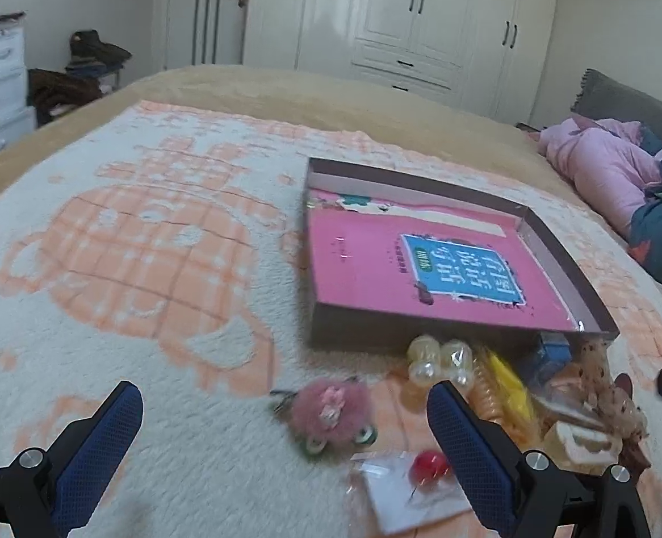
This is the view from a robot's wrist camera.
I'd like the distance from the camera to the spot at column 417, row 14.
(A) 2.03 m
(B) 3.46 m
(A) 2.03 m
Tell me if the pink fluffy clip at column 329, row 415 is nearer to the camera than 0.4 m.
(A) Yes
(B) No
(A) Yes
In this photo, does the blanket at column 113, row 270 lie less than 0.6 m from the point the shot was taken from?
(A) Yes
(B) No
(A) Yes
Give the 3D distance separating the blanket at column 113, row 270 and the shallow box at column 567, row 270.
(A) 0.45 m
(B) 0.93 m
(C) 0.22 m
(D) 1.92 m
(A) 0.45 m
